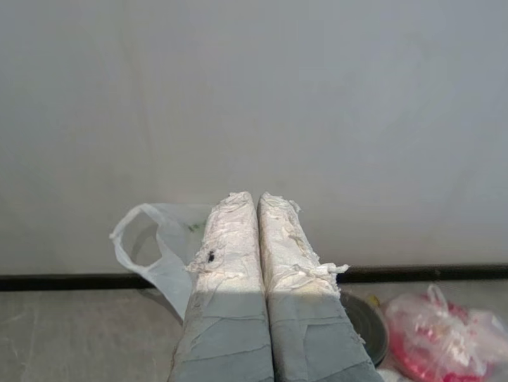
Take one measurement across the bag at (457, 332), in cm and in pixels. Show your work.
Actual size: about 20.2 cm
Endpoints: (397, 367), (491, 313)
Size in pixels = sqrt((491 - 397)^2 + (367 - 313)^2) = 108 px
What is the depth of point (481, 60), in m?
0.56
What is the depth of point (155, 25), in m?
0.52
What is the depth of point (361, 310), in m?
0.76
